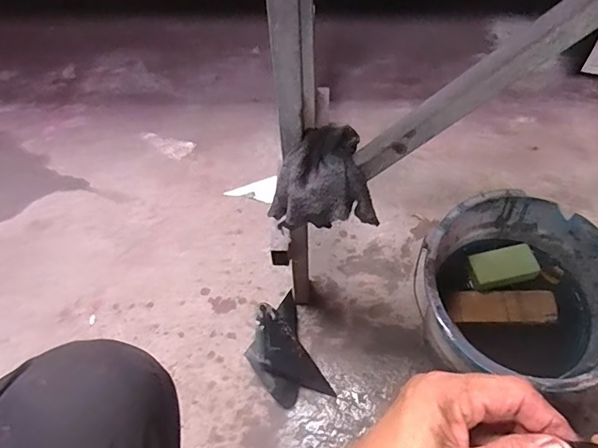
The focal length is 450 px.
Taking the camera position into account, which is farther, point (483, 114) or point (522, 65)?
point (483, 114)

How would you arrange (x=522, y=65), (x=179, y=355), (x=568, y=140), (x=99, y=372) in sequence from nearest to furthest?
(x=99, y=372), (x=522, y=65), (x=179, y=355), (x=568, y=140)

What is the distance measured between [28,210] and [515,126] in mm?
1064

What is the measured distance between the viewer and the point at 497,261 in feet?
2.157

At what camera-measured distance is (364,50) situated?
3.922 ft

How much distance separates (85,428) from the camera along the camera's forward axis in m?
0.305

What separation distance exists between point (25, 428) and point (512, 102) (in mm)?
1091

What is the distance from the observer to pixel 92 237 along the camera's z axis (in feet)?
2.994

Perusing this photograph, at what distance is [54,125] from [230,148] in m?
0.419

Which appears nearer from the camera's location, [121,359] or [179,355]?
[121,359]

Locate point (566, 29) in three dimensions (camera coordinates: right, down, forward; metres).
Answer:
(0.211, -0.154, 0.344)

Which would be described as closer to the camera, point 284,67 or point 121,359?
point 121,359

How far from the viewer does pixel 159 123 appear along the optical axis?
1085 millimetres

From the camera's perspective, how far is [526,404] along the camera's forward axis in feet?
0.824

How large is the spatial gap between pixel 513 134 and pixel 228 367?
78.6 cm

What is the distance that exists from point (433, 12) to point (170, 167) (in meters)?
0.770

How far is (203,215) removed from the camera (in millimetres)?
929

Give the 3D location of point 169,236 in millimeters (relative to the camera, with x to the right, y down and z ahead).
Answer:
(-253, 25, 912)

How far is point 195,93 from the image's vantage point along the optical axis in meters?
1.136

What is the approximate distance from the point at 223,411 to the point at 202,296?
0.675 ft

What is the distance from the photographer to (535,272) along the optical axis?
64.8 centimetres

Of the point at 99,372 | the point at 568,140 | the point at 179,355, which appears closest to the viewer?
the point at 99,372

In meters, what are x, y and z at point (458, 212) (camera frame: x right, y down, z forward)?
(0.220, -0.016, 0.610)
